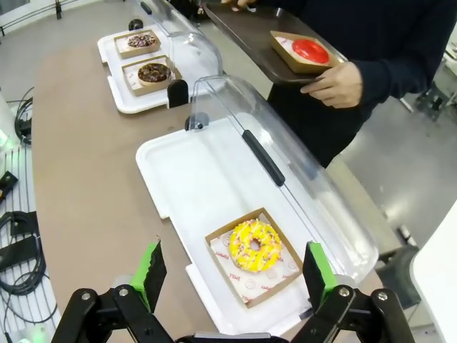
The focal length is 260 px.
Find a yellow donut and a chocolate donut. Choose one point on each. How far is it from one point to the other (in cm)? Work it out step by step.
Yellow donut: pixel (251, 260), depth ≈ 42.5 cm
Chocolate donut: pixel (151, 73), depth ≈ 65.8 cm
Difference across the image ≈ 50.0 cm
Depth difference = 65.8 − 42.5 = 23.3 cm
Straight-line distance = √(difference across the image² + depth difference²) = √(50.0² + 23.3²) = 55.2 cm
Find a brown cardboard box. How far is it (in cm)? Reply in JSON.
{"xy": [226, 268], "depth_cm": 43.3}
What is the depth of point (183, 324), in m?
0.380
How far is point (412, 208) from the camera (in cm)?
173.5
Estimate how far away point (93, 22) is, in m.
2.420
